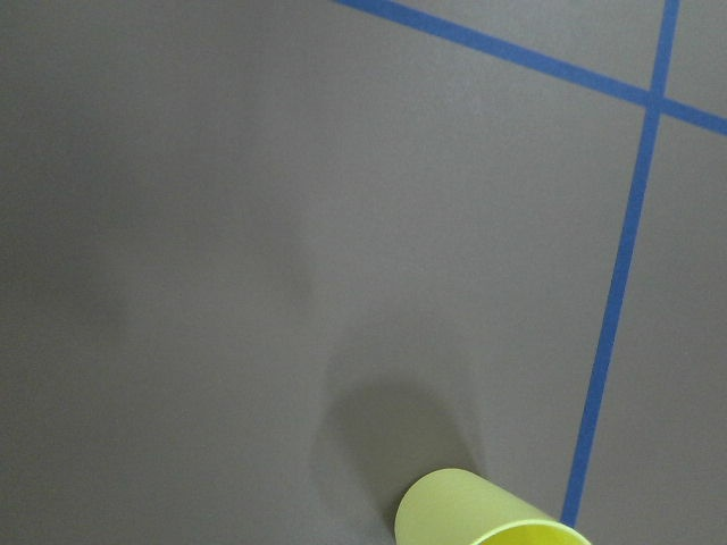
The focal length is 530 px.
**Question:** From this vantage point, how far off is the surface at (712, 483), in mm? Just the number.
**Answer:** 314

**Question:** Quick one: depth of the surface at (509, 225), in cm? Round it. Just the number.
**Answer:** 28

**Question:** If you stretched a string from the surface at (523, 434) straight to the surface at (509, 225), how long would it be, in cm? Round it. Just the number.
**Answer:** 11

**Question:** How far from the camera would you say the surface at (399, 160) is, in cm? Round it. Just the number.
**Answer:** 27

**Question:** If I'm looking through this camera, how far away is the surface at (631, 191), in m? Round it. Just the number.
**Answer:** 0.30

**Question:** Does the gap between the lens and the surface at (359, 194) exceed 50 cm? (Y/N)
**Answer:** N

